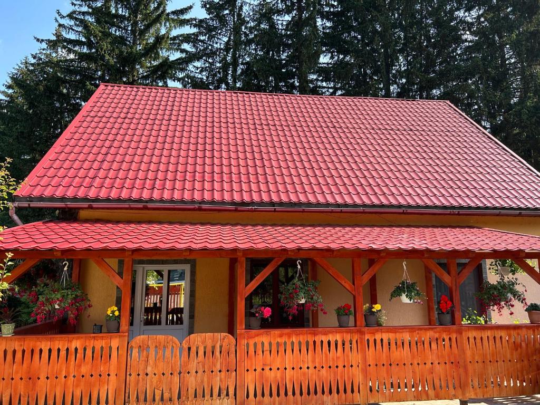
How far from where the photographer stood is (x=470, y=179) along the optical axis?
8.53m

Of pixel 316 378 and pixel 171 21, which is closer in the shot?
pixel 316 378

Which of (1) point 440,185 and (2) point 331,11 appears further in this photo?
(2) point 331,11

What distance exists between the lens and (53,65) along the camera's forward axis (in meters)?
16.7

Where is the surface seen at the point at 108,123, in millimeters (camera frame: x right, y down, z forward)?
(-3984, -1963, 9023)

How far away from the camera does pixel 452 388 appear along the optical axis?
5738 millimetres

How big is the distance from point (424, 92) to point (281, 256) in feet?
53.9

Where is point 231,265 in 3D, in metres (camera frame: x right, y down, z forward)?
(-0.80, 1.31, 7.61)

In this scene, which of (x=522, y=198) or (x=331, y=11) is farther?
(x=331, y=11)

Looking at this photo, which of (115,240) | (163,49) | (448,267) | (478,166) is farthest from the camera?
(163,49)

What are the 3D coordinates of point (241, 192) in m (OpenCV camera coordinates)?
(-0.57, -0.20, 7.20)

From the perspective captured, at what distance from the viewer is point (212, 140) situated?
896 centimetres

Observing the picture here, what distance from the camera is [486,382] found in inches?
230

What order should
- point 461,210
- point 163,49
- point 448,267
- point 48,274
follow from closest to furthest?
point 448,267 → point 461,210 → point 48,274 → point 163,49

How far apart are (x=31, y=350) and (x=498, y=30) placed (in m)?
21.4

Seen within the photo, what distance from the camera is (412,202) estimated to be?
7434 mm

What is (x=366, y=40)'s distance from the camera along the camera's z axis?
62.7 feet

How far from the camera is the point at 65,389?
196 inches

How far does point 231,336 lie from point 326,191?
3.51 m

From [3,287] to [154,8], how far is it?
19.4 m

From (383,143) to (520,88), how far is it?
1202 cm

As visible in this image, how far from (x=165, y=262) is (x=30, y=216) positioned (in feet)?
39.0

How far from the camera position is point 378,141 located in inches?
386
